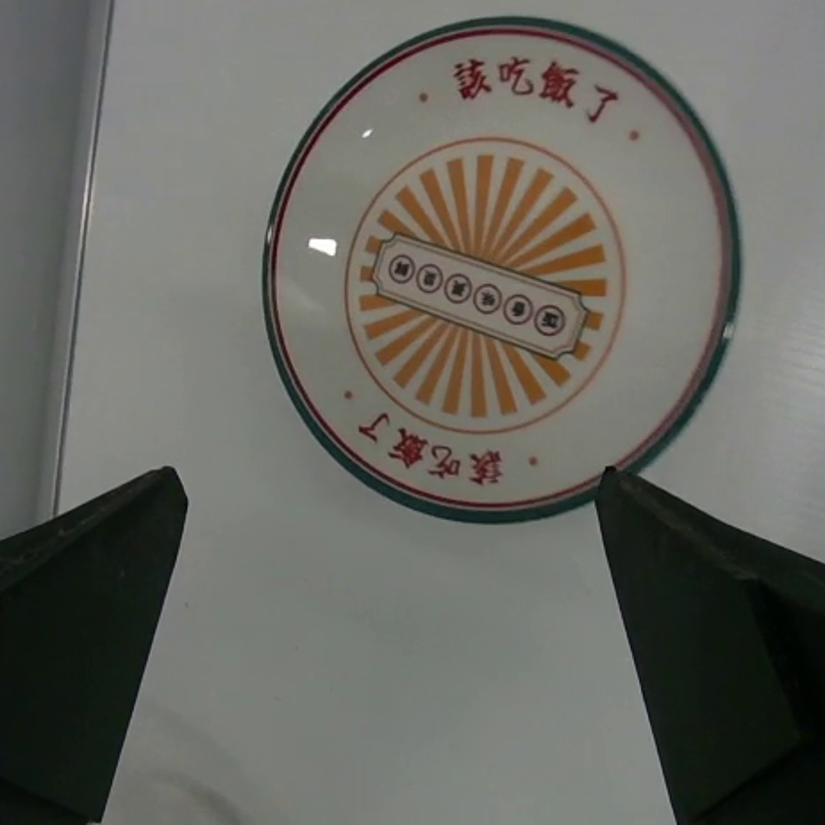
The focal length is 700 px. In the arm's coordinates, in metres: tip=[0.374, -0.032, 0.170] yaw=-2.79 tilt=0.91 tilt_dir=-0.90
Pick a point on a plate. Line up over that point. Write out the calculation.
Plate: at (502, 279)
Going straight down, the gripper lands at: (539, 432)
Offset right in the picture ≈ -0.015 m
Offset up in the picture ≈ 0.064 m
Picture right, in the arm's axes = (cos(yaw), sin(yaw)) = (cos(-2.79), sin(-2.79)) = (-0.939, -0.344)
Picture up, in the arm's axes = (-sin(yaw), cos(yaw)) = (0.344, -0.939)
Move = offset right · picture right + offset up · picture up = -0.015 · (-0.939, -0.344) + 0.064 · (0.344, -0.939) = (0.036, -0.055) m
New position = tip + move = (0.374, -0.032) + (0.036, -0.055) = (0.410, -0.087) m
Distance to move = √(0.036² + (-0.055)²) = 0.066 m
Lined up before the move (within 0.02 m)? 0.066 ≥ 0.02, so no
